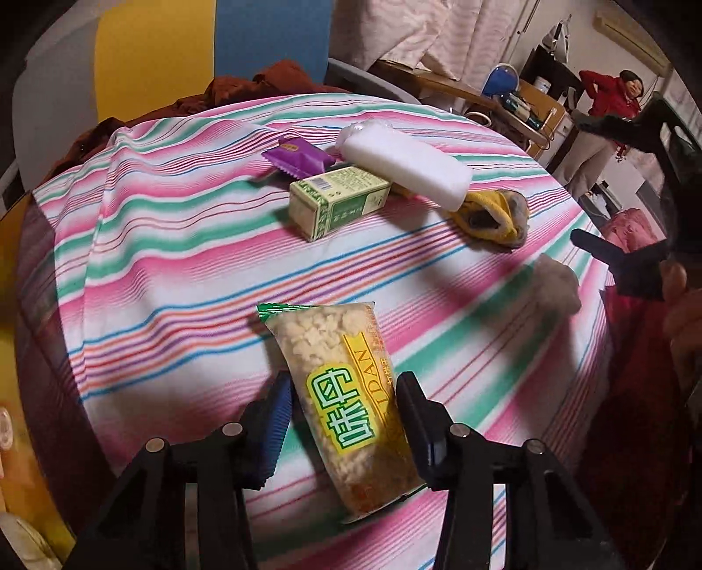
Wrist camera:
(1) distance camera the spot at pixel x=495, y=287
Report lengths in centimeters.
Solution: Around 19.9 cm.
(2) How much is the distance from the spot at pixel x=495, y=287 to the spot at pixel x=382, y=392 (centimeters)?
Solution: Around 15.1 cm.
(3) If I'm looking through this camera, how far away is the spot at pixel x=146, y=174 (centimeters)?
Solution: Around 17.9 cm.
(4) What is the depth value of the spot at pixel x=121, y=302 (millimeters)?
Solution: Around 127 mm.
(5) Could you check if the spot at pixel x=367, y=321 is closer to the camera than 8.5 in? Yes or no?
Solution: Yes.
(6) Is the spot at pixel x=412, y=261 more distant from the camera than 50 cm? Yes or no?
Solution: No.
